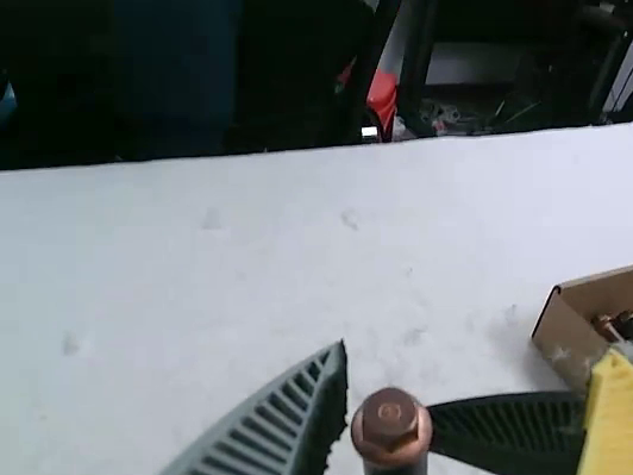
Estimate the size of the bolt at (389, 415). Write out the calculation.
Physical span ≈ 1.6 cm
Edges: (389, 388), (389, 451)
Apparent span = 451 − 388 = 63 px
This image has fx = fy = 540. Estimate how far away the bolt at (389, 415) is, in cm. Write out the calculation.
Depth = focal length × physical span / apparent span = 540 × 1.6 / 63 = 13.7 cm
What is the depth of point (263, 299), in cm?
37.4
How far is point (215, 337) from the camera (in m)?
0.341
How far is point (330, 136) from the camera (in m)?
0.870
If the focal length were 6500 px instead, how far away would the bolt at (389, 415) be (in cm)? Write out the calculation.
Depth = focal length × physical span / apparent span = 6500 × 1.6 / 63 = 165.1 cm
